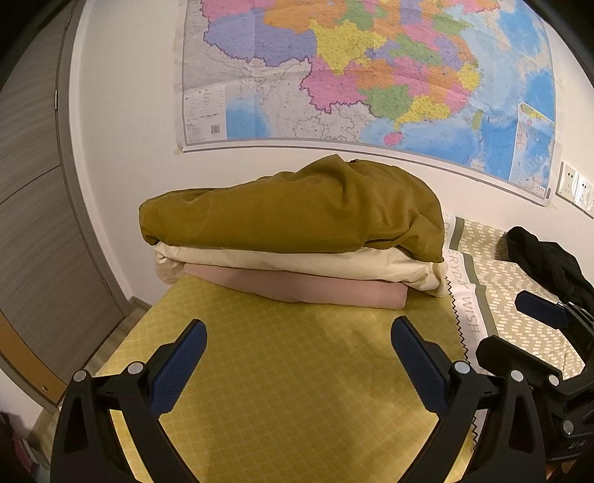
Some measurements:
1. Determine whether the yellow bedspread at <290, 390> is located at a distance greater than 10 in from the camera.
No
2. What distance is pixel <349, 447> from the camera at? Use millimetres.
135 mm
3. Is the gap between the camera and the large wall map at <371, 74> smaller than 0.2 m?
No
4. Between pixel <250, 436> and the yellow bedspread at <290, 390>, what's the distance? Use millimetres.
58 mm
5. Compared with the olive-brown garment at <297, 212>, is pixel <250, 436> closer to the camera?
Yes
